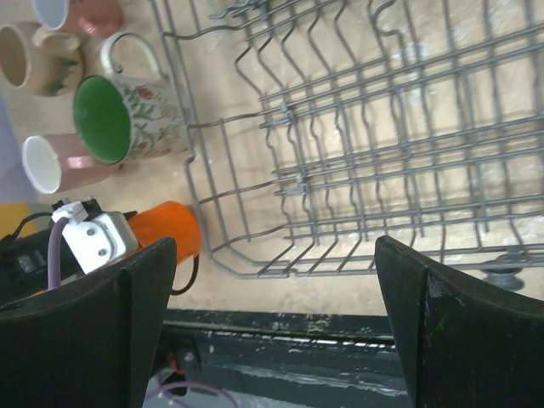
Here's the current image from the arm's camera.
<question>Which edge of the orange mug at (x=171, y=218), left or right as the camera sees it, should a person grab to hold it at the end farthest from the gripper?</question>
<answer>left</answer>
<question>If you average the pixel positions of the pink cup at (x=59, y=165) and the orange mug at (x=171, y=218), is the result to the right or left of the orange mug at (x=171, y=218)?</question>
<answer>left</answer>
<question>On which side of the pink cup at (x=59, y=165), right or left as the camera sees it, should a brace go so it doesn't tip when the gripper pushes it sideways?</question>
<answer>left</answer>
